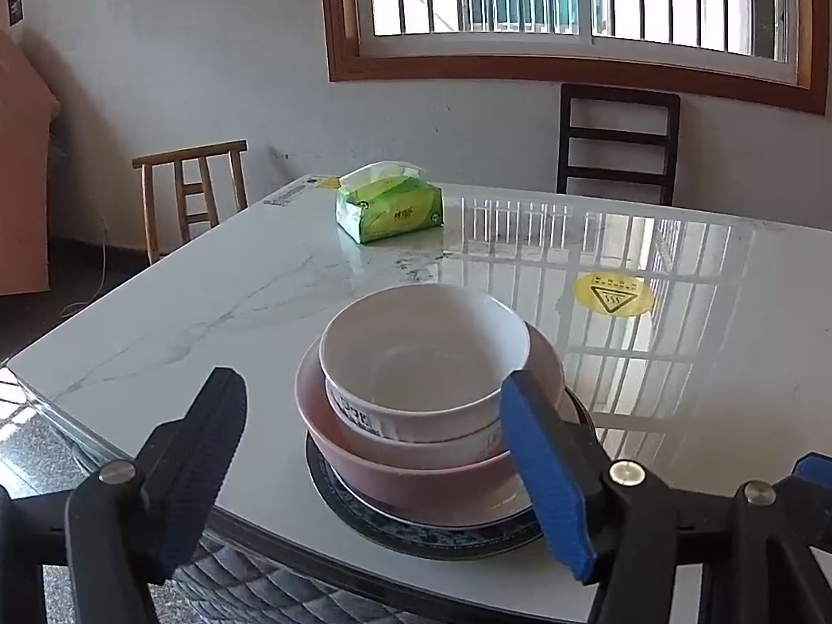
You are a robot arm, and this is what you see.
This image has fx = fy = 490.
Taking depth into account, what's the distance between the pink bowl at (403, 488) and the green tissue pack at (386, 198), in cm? roughly 49.5 cm
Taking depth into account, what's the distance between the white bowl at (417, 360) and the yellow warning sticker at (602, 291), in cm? roughly 32.3 cm
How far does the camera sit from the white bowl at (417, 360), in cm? roughly 29.2 cm
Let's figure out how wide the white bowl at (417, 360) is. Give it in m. roughly 0.112 m
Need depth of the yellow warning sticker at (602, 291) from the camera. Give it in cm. roughly 51.2 cm
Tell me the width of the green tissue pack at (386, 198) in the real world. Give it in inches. roughly 5.8 in
